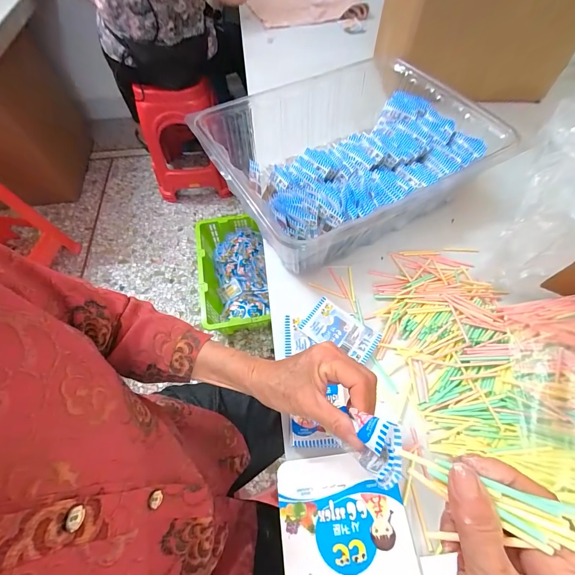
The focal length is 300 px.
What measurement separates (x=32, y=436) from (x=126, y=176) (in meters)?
1.586

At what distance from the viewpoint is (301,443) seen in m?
0.349

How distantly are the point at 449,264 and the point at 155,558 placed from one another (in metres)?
0.534

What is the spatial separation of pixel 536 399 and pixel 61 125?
205.3 centimetres

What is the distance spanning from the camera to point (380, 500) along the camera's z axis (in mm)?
342

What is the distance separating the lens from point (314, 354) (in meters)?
0.276

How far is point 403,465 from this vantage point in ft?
1.171

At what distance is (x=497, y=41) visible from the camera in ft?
2.215

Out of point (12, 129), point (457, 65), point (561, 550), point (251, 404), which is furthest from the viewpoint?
point (12, 129)

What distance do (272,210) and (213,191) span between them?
1.117 m

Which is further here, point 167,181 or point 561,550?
point 167,181

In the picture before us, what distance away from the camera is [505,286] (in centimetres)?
47.7

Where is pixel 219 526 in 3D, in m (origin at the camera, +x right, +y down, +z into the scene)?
(-0.082, 0.287, 0.360)

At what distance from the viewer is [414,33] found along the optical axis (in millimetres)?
736

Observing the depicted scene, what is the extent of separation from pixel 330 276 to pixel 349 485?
288 millimetres

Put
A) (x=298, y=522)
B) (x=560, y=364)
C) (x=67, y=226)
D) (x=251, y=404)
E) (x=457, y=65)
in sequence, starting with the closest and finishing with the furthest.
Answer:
1. (x=298, y=522)
2. (x=560, y=364)
3. (x=251, y=404)
4. (x=457, y=65)
5. (x=67, y=226)

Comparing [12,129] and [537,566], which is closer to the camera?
[537,566]

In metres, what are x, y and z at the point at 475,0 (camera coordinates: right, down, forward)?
(0.392, -0.598, 0.624)

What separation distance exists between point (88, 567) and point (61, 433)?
0.289 feet

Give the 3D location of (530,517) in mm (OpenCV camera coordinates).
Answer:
(127, 121, 158)

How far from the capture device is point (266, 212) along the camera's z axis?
42.3 cm

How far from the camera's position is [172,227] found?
1363 millimetres

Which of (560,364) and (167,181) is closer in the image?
(560,364)
